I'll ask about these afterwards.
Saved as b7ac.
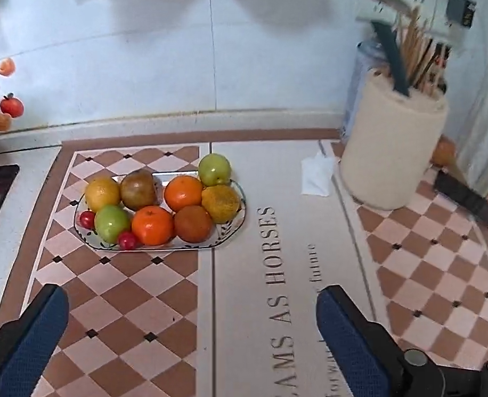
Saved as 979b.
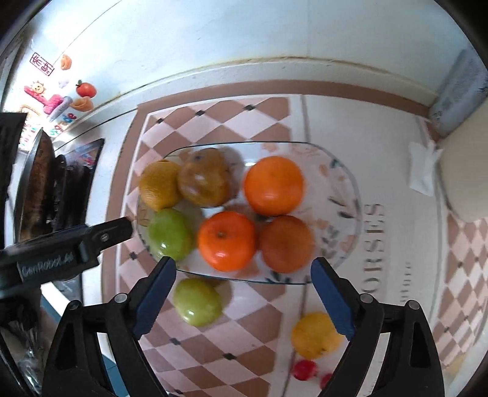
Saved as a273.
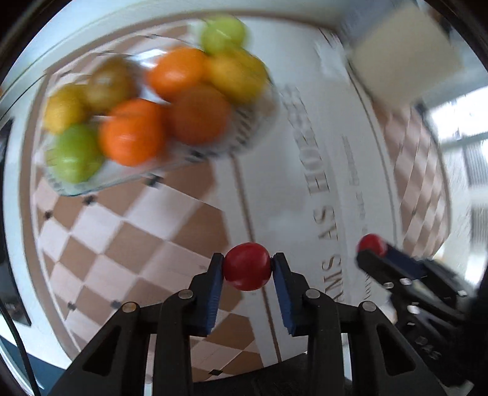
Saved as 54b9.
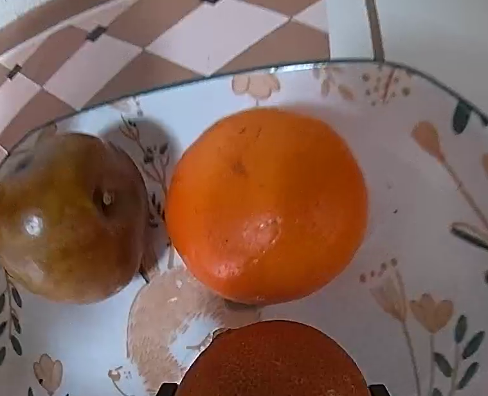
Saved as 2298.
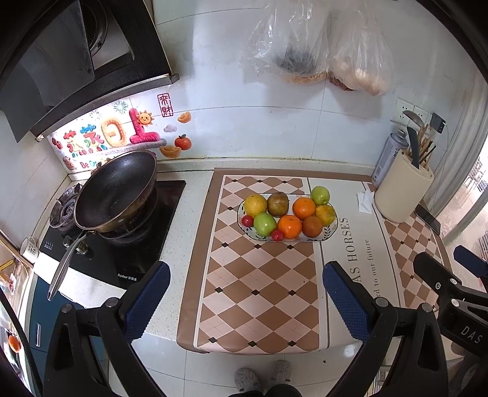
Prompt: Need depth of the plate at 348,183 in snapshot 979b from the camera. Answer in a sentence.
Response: That's 184 millimetres.

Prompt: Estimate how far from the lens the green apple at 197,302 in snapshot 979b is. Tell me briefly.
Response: Roughly 172 millimetres.

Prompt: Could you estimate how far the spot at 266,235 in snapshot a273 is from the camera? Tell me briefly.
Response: 195 millimetres.

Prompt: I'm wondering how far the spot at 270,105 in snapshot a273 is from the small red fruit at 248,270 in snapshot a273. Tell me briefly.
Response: Looks like 190 millimetres.

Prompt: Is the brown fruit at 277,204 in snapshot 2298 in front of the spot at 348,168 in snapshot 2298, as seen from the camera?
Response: yes

